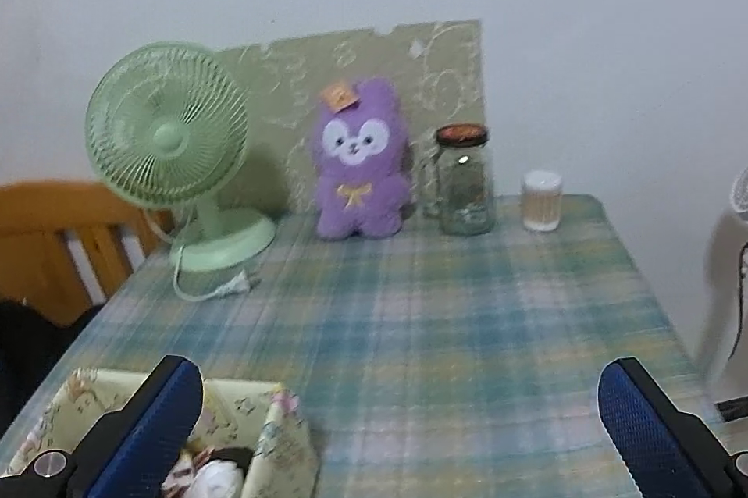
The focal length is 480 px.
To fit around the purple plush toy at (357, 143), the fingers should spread 12.8 centimetres.
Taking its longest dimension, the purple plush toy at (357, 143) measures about 22.6 centimetres.
